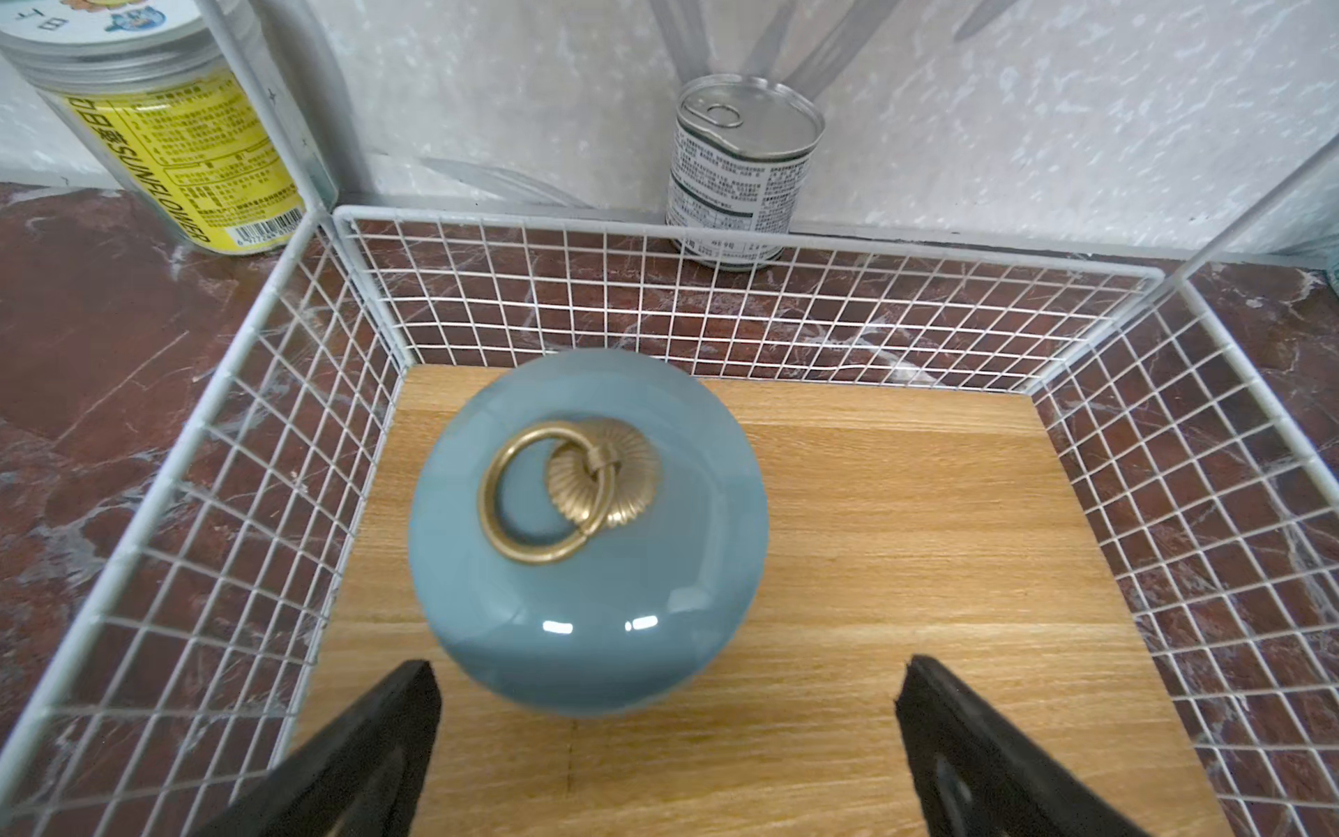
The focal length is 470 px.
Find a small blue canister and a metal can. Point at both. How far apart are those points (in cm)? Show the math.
Small blue canister: at (588, 524), depth ≈ 8.3 cm
Metal can: at (750, 129), depth ≈ 23.1 cm
Gap across the image ≈ 16.0 cm
Depth gap = 23.1 - 8.3 = 14.8 cm
Straight-line distance = √(gap across the image² + depth gap²) = √(16.0² + 14.8²) = 21.8 cm
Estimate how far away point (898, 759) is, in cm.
15.0
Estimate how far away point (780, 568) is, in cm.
17.5
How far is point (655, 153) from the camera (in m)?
0.285
